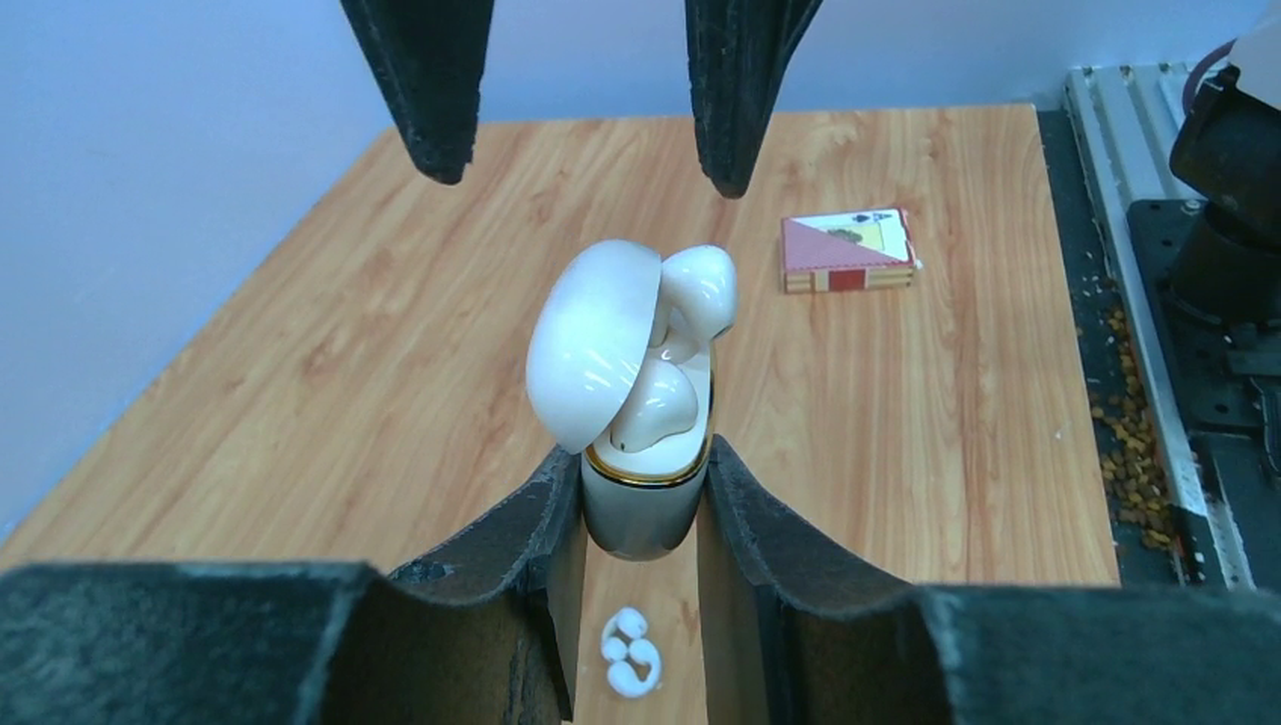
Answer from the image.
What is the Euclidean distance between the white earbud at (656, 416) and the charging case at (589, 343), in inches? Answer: Around 0.6 inches.
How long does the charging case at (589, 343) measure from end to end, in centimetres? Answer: 5.0 centimetres or so.
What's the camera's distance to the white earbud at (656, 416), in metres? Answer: Roughly 0.105 metres.
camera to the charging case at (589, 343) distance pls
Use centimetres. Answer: 10.0 centimetres or so.
